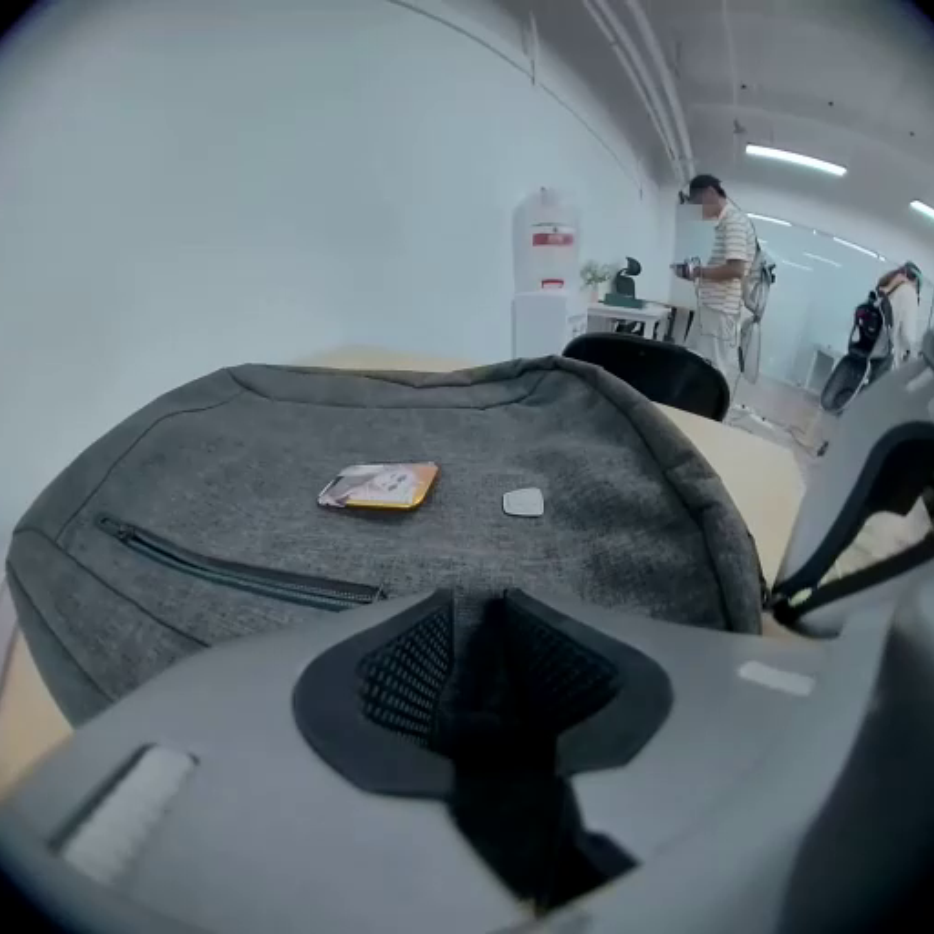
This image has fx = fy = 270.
Guess how far the small orange-edged tag is from the lens. Tell me briefly. Answer: About 143 millimetres from the camera.
How far away from the viewer does the slanted pocket zip sit? Tell me briefly. Answer: Around 85 millimetres.
Calculate the distance from the small orange-edged tag located at (382, 487) to the slanted pocket zip located at (236, 570). Tell me briefly. Answer: It's about 79 millimetres.
The length of the small orange-edged tag is what? Tell me briefly. Answer: 56 millimetres or so.
